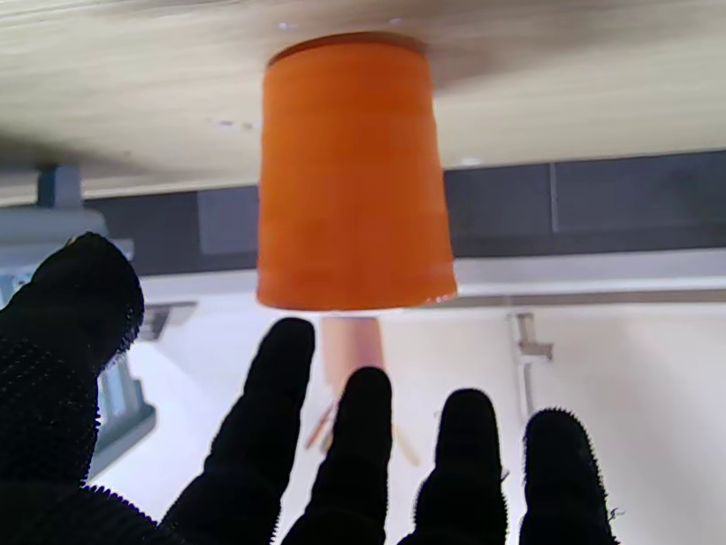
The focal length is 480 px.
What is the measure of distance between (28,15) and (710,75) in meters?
0.25

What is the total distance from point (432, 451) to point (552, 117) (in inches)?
14.25

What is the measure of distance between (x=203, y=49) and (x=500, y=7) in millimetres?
84

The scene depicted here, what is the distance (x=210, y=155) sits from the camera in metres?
0.31

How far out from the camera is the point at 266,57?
0.494ft

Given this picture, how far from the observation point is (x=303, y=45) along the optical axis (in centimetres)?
14.1

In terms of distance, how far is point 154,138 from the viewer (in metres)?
0.25

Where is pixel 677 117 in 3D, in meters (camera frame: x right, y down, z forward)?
(0.182, -0.090, 0.298)

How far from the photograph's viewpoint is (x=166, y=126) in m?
0.23

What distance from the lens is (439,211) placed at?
0.15 meters

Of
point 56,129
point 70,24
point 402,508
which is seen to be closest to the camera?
point 70,24

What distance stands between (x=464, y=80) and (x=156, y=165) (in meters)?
0.23

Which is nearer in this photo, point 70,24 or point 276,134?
point 70,24

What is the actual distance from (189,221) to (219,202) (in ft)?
0.15

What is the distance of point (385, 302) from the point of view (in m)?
0.14

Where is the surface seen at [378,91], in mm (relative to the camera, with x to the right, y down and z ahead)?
(4, -52, 140)

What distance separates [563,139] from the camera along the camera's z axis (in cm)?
34.7

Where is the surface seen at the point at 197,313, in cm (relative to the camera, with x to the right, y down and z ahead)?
(-19.5, 4.8, 55.4)

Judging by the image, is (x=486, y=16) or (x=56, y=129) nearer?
(x=486, y=16)

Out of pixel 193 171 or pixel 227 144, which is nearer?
pixel 227 144

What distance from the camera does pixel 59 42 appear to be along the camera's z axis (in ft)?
0.41

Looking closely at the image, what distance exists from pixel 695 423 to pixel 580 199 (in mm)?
228

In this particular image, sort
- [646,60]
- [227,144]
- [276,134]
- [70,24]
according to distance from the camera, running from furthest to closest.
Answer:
[227,144] → [646,60] → [276,134] → [70,24]
